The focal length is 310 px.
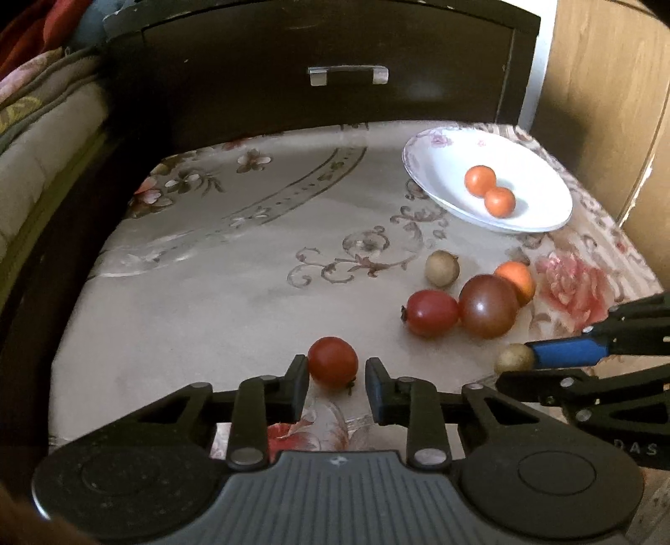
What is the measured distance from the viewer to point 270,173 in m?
0.312

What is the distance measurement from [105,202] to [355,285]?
0.276 metres

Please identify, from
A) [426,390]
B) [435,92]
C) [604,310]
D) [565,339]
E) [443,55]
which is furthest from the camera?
[435,92]

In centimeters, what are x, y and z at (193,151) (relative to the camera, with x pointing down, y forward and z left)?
(-17.3, 33.2, 17.9)

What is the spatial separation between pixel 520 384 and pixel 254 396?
0.135m

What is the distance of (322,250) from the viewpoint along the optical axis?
24.8 cm

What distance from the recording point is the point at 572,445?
5.0 cm

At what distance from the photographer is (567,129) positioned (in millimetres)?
633

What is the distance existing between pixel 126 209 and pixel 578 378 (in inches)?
15.98

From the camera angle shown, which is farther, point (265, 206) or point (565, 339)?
point (265, 206)

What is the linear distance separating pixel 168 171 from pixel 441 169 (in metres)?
0.316

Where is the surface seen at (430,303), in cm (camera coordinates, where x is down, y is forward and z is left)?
(0.8, 18.8, -5.8)

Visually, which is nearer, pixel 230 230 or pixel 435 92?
pixel 230 230

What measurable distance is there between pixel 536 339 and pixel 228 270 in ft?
0.792

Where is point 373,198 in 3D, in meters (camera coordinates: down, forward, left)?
(-0.088, 0.289, -0.035)

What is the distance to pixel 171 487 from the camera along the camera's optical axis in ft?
0.145

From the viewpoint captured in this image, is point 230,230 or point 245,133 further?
point 245,133

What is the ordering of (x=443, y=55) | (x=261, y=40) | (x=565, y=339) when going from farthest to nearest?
(x=443, y=55) → (x=261, y=40) → (x=565, y=339)

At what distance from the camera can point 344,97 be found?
324mm

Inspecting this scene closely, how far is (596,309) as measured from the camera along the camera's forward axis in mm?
204

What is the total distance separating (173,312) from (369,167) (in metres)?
0.245

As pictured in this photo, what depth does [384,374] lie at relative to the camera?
0.126 metres

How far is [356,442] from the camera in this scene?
6.29 inches
